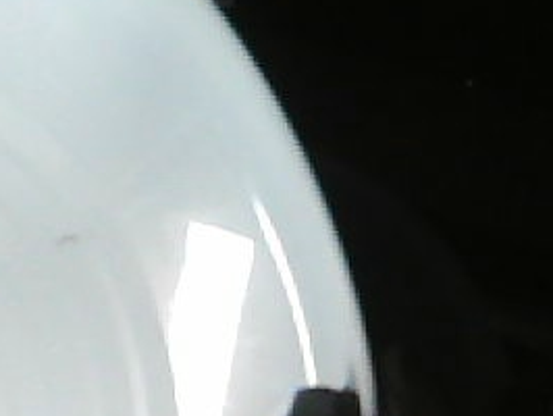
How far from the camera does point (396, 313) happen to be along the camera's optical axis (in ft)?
0.658

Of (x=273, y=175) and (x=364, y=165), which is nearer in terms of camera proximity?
(x=273, y=175)

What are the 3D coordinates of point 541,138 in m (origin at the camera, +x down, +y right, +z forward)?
(-0.014, 0.052, 0.198)

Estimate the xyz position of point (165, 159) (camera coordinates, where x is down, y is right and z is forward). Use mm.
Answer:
(-7, -15, 139)

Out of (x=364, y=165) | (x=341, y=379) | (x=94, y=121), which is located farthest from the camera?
(x=364, y=165)

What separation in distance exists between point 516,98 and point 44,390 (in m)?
0.108

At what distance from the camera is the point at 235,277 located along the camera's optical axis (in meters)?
0.135

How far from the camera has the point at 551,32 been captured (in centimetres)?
20.2

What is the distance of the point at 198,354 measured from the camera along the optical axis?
138 millimetres

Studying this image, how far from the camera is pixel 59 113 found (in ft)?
0.475

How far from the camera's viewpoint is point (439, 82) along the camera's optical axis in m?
0.207

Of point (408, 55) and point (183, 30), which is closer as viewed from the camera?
point (183, 30)

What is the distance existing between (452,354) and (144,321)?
7.6cm

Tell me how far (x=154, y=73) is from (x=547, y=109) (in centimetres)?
9.3

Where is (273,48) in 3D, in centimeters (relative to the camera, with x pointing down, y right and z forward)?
(-3.4, -0.1, 21.9)

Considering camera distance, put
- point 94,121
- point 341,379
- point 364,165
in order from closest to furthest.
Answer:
1. point 341,379
2. point 94,121
3. point 364,165

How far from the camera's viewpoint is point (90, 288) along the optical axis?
14.4 centimetres

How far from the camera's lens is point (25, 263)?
0.147m

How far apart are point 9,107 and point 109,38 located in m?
0.019

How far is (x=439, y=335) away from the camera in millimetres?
197

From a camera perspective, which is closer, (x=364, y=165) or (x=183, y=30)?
(x=183, y=30)
